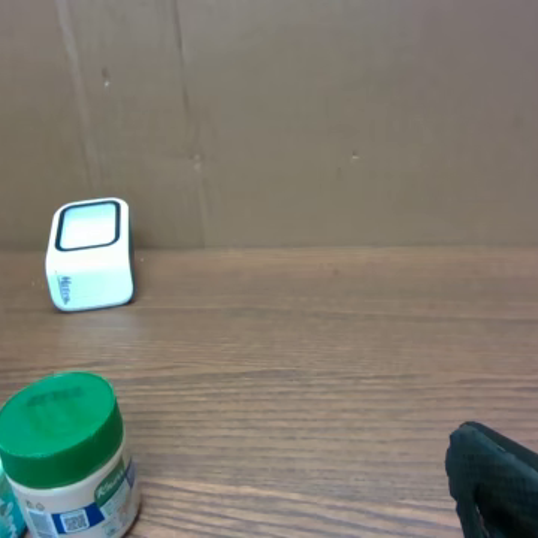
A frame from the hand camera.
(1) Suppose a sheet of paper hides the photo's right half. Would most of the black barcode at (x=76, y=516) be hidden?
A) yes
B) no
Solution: B)
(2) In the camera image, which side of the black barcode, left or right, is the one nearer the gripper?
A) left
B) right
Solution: B)
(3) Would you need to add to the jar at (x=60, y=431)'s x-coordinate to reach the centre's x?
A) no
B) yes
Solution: B)
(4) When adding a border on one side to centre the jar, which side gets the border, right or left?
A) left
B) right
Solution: A)
